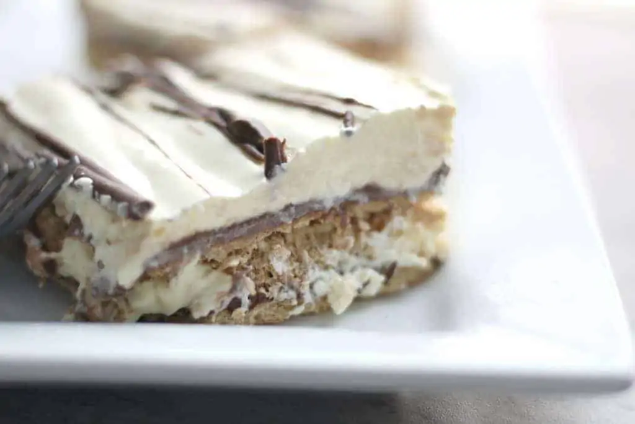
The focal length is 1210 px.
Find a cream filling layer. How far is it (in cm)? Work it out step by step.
Location: (299, 183)
Edge pixels: (93, 243), (449, 132)
Size in the image = sqrt((449 - 93)^2 + (243 - 132)^2) = 373 px
True size: about 6.3 cm
Distance from the camera = focal length * true size / size in the image = 1210 * 6.3 / 373 = 20.4 cm
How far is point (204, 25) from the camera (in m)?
0.27
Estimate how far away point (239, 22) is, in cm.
27.3
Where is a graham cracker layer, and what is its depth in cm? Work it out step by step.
Location: (267, 266)
Edge pixels: (35, 272), (445, 247)
Size in the image = sqrt((445 - 35)^2 + (272 - 247)^2) = 411 px
True size: about 7.0 cm
Distance from the camera = focal length * true size / size in the image = 1210 * 7.0 / 411 = 20.6 cm
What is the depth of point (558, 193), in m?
0.22
